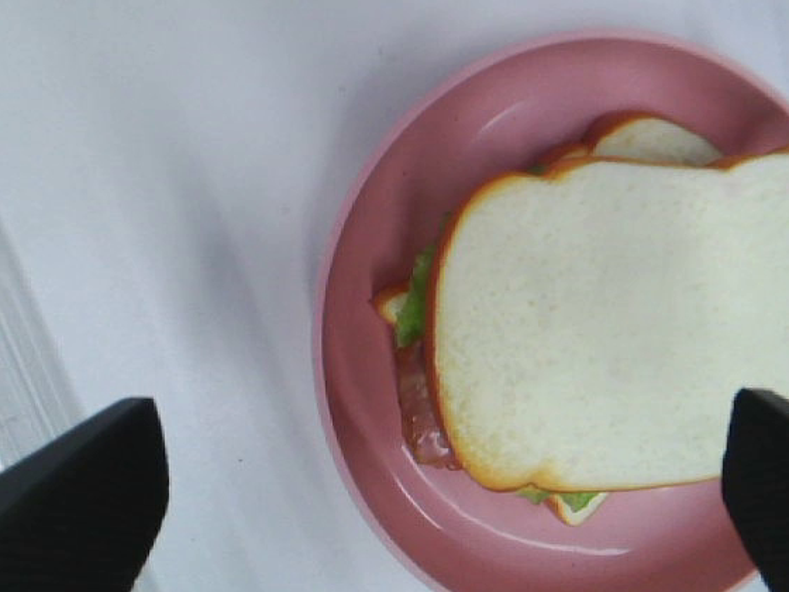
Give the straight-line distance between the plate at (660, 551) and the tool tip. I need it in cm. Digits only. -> 19
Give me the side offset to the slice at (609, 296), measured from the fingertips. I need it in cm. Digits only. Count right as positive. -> +5
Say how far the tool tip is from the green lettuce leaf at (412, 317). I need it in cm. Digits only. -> 11
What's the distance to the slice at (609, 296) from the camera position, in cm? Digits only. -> 21
